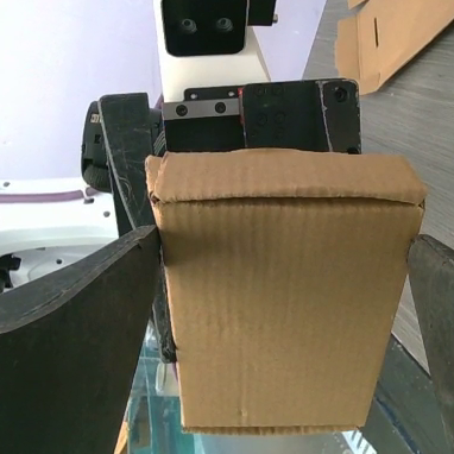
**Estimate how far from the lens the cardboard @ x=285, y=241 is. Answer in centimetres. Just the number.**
14.2

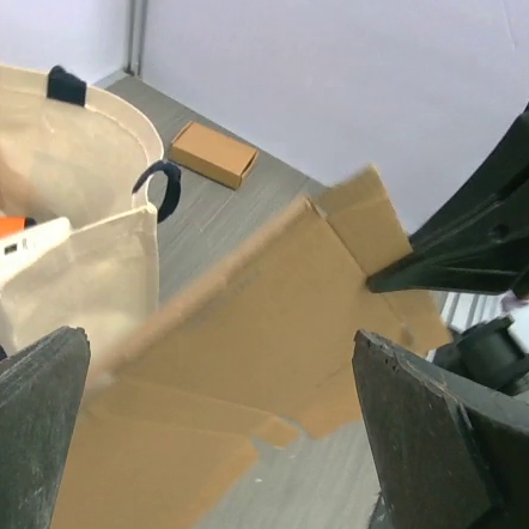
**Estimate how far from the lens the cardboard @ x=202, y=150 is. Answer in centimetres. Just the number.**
78.0

